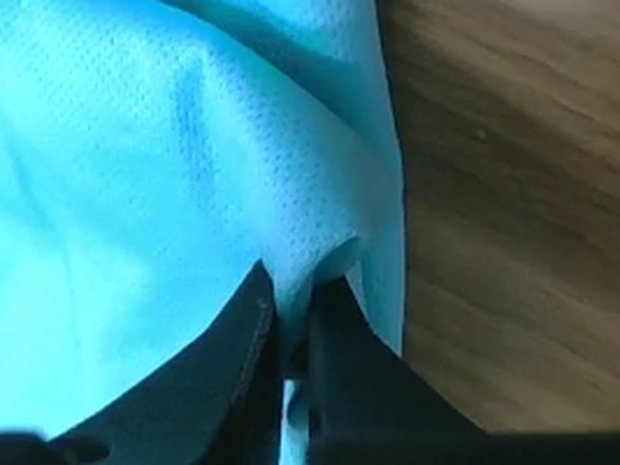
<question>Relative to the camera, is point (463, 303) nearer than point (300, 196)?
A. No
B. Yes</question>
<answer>A. No</answer>
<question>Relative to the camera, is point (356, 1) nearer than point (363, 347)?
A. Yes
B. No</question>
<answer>B. No</answer>
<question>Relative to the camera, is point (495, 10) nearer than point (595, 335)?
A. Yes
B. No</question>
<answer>A. Yes</answer>
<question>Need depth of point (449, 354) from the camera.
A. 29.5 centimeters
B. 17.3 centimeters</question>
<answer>B. 17.3 centimeters</answer>
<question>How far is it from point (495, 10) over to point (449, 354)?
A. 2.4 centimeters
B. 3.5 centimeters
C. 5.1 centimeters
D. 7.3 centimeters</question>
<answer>D. 7.3 centimeters</answer>
